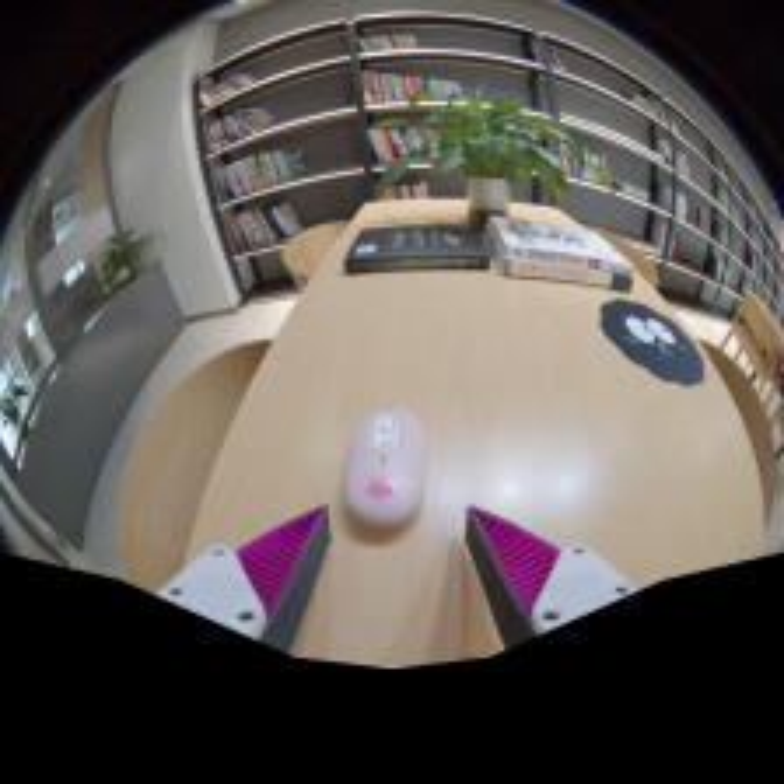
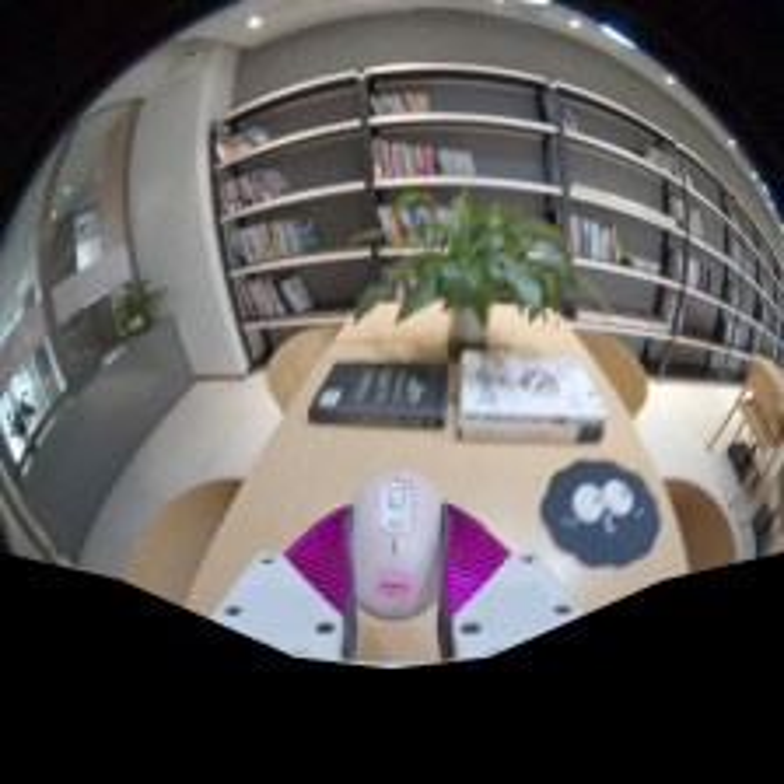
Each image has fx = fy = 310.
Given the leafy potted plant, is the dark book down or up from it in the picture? Down.
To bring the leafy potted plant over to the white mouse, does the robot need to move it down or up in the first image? Down.
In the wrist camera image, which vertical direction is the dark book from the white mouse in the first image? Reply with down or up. Up.
